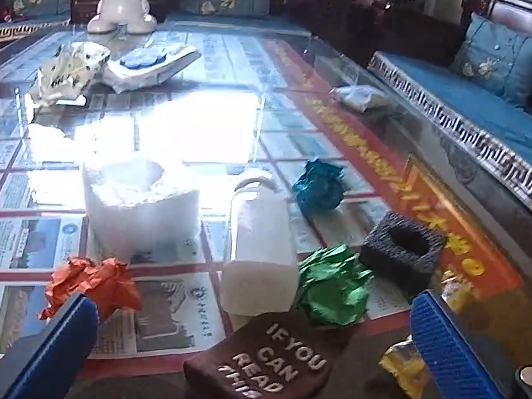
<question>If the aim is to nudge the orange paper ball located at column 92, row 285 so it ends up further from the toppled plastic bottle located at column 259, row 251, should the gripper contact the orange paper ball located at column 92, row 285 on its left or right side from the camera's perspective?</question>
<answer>right</answer>
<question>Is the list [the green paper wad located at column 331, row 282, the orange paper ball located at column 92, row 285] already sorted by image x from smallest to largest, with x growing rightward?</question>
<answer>no</answer>
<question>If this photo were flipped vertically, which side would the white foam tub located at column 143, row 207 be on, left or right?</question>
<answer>left</answer>
